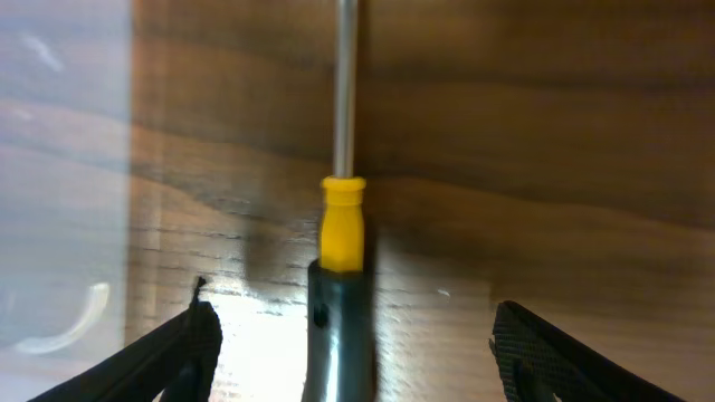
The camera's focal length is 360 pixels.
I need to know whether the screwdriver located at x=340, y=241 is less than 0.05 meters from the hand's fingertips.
yep

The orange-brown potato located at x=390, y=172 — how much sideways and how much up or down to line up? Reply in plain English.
No orange-brown potato in view, so I can't say.

